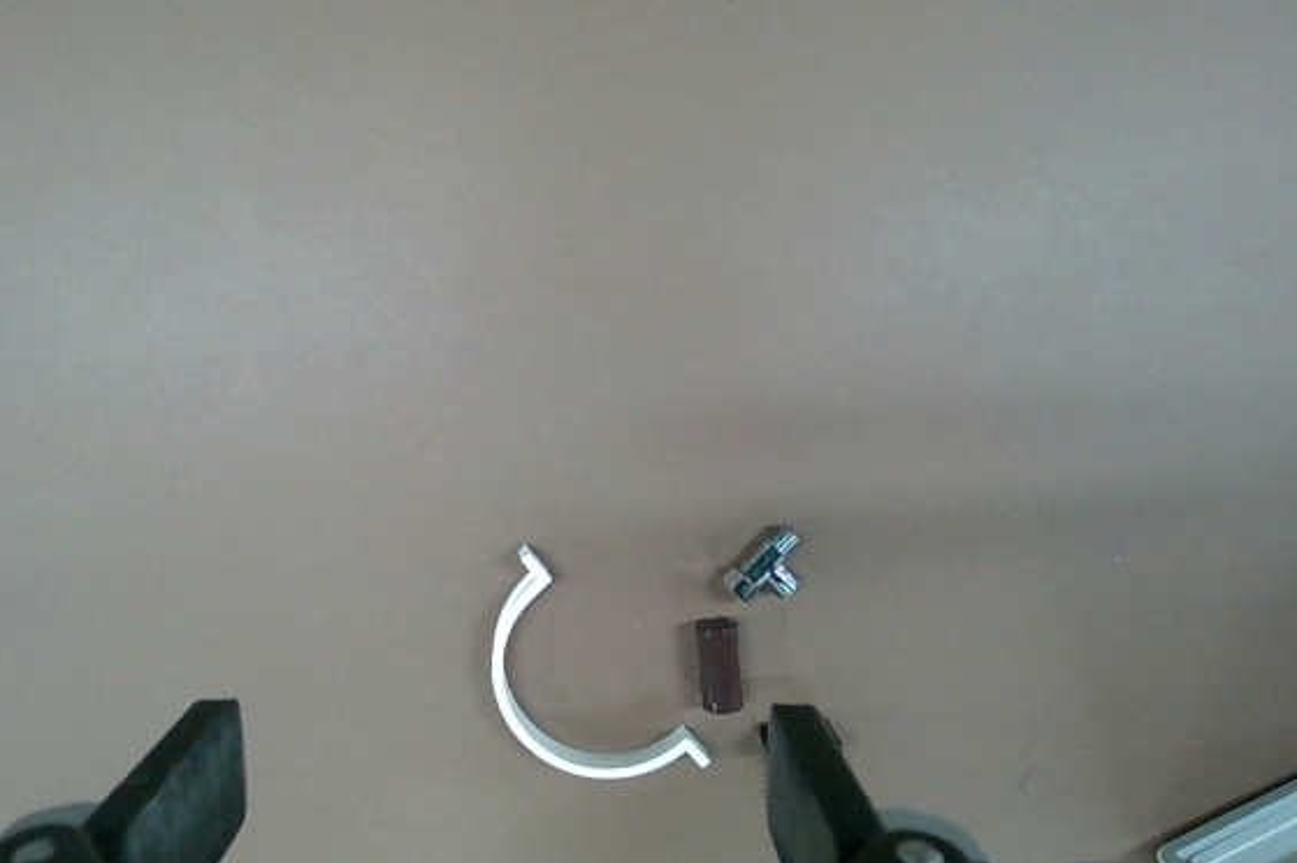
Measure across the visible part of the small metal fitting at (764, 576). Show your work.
Actual span ≈ 5.8 cm
Edges: (744, 599), (801, 538)
Span in pixels = √((801 − 744)² + (599 − 538)²) = 83 px
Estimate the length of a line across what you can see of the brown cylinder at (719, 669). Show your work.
Actual span ≈ 6.7 cm
Edges: (715, 617), (723, 712)
Span in pixels = √((723 − 715)² + (712 − 617)²) = 95 px
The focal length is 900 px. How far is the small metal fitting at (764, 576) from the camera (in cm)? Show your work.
Distance = focal length × actual span / span in pixels = 900 × 5.8 / 83 = 62.9 cm
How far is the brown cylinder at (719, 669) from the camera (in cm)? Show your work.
Distance = focal length × actual span / span in pixels = 900 × 6.7 / 95 = 63.5 cm
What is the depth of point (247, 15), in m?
0.60
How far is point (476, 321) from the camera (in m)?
0.62
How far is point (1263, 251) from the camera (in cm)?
63.9
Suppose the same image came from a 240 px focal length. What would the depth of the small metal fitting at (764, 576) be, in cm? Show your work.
Distance = focal length × actual span / span in pixels = 240 × 5.8 / 83 = 16.8 cm
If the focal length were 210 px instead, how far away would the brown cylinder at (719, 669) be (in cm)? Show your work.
Distance = focal length × actual span / span in pixels = 210 × 6.7 / 95 = 14.8 cm
